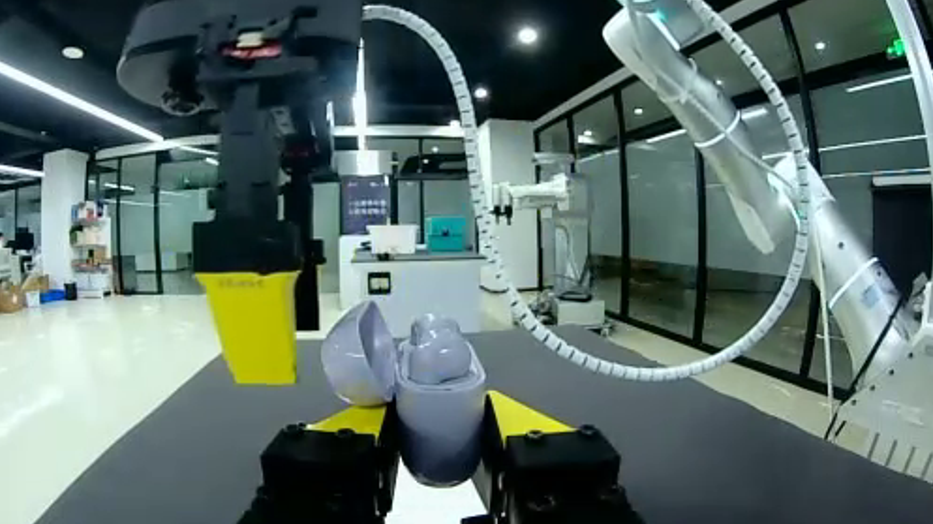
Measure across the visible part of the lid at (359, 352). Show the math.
Physical size ≈ 2.1 cm
Edges: (321, 352), (395, 352)
Size in pixels = 395 - 321 = 74 px
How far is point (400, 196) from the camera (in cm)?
490.6
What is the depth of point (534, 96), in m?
4.43
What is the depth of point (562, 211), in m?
3.09
